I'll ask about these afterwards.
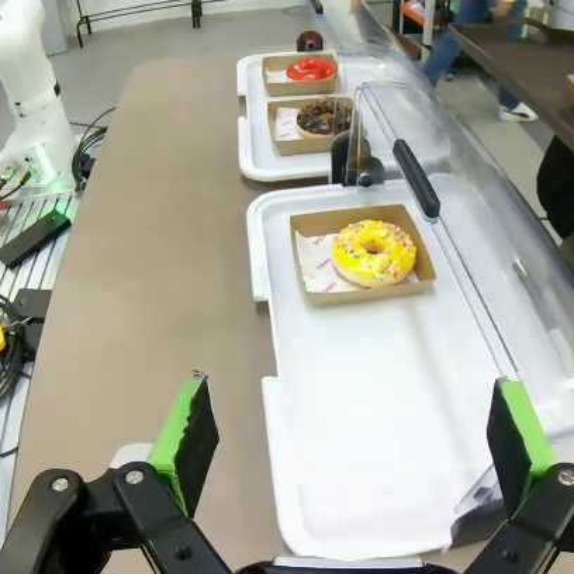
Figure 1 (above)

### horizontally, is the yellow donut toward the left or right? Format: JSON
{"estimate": "right"}

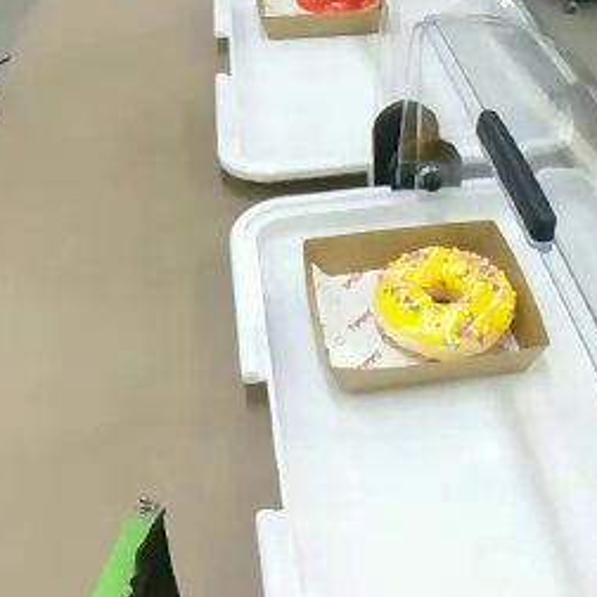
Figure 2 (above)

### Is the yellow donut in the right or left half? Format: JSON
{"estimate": "right"}

